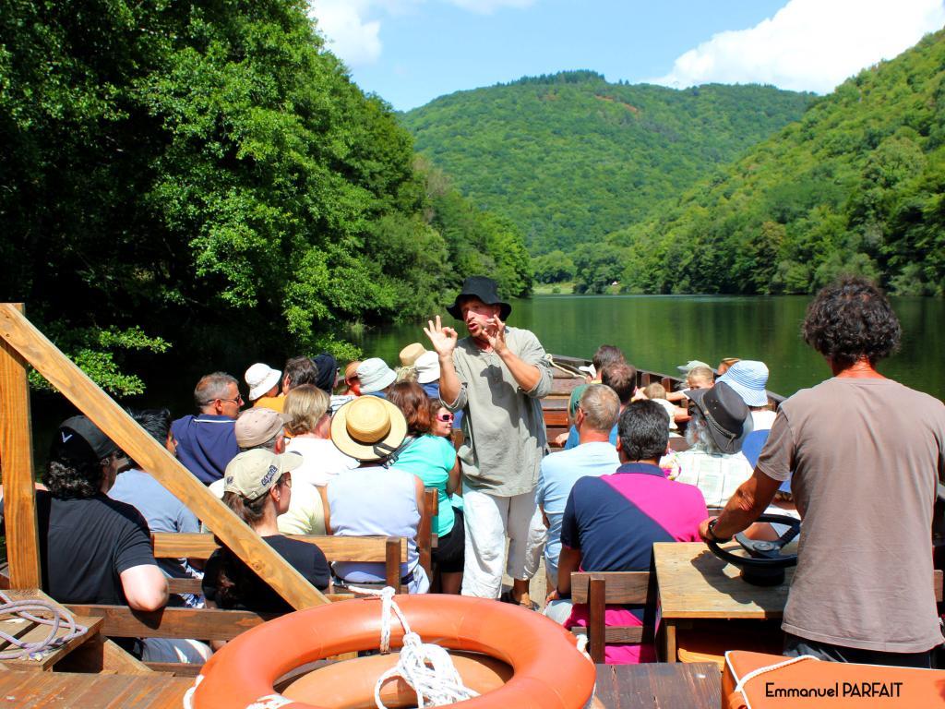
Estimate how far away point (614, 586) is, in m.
2.730
